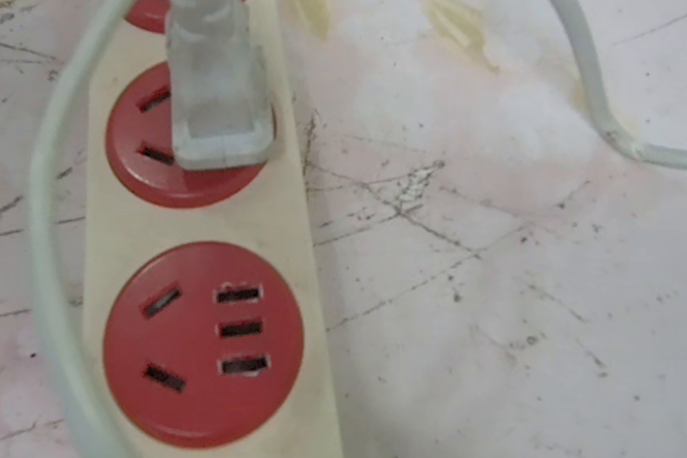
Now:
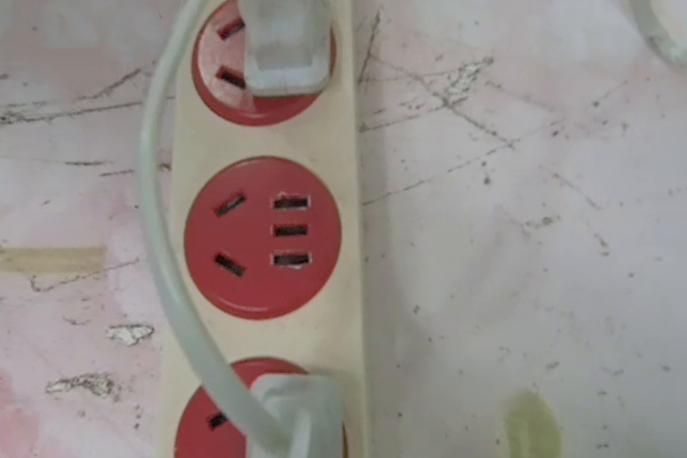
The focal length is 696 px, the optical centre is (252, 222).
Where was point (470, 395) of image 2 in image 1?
out of view
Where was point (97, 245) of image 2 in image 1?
out of view
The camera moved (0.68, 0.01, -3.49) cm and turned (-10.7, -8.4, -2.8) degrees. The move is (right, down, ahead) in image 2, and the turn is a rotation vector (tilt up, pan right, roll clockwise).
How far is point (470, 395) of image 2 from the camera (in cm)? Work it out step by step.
Same point in image 1: out of view, so can't triangulate
Estimated depth ≈ 17.1 cm
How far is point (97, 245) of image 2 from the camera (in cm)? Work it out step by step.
Same point in image 1: out of view, so can't triangulate
Estimated depth ≈ 20.2 cm
